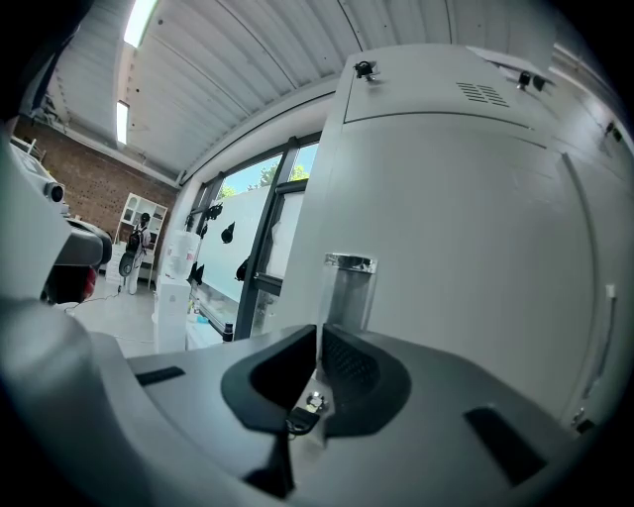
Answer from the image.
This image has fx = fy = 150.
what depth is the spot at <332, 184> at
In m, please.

Roughly 0.142 meters

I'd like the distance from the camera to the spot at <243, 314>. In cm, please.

Roughly 113.0 centimeters

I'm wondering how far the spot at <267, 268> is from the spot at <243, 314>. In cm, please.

Roughly 44.9 centimeters

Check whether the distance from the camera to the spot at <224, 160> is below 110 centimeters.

No

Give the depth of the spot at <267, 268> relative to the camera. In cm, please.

Roughly 118.8 centimeters

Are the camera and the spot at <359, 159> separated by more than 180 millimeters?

No

